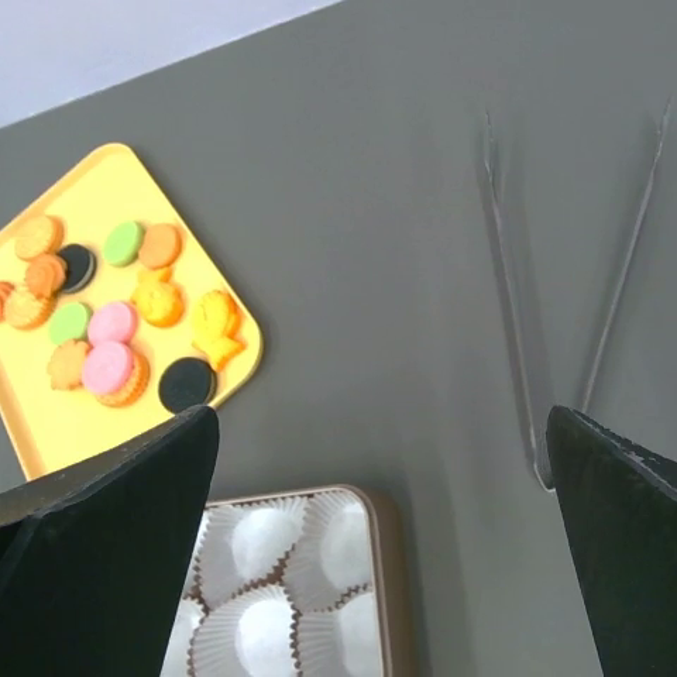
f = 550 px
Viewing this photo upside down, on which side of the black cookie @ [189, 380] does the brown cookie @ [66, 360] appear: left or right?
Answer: Right.
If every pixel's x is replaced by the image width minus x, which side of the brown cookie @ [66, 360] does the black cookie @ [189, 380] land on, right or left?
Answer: Left.
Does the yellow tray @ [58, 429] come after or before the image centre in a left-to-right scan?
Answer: Before.
